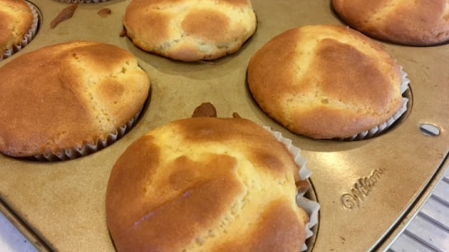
Would you mind estimating how wide the golden brown muffin top at (325, 81) is?
A. 1.1 centimetres
B. 3.6 centimetres
C. 1.9 centimetres
D. 6.6 centimetres
-> D
Distance between the baked muffin at (63, 101) and the white paper liner at (304, 176) please
A. 22.1 centimetres
B. 10.3 centimetres
-> B
Tell me how far into the scene the white paper liner at (304, 176) sits, measured from the camera.
A. 40.5 centimetres
B. 21.6 centimetres
C. 11.5 centimetres
-> B
